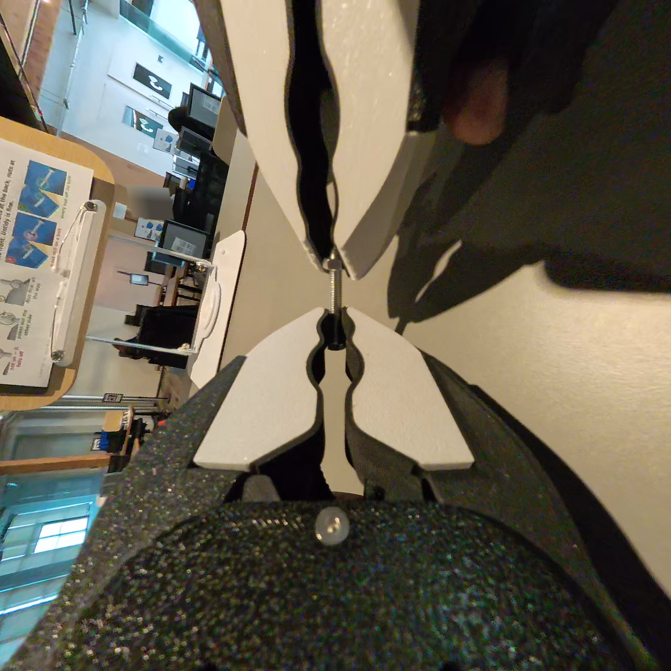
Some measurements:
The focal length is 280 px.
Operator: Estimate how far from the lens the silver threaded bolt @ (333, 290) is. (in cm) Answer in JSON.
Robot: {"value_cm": 11.8}
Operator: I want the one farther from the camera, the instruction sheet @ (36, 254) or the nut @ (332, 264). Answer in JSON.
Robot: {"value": "instruction sheet"}
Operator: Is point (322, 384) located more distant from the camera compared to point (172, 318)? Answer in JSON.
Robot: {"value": false}
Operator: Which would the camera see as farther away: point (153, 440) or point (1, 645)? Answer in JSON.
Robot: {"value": "point (1, 645)"}
